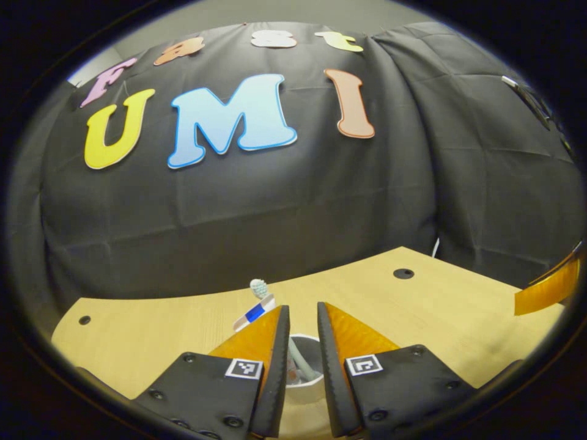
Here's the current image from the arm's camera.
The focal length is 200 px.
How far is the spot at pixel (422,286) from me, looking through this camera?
around 37.2 cm
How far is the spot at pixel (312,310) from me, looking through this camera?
around 37.2 cm
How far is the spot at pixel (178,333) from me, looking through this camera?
around 29.1 cm
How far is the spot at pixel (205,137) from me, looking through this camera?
around 55.5 cm
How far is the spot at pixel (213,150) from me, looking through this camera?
around 56.7 cm
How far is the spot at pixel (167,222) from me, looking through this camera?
around 53.5 cm
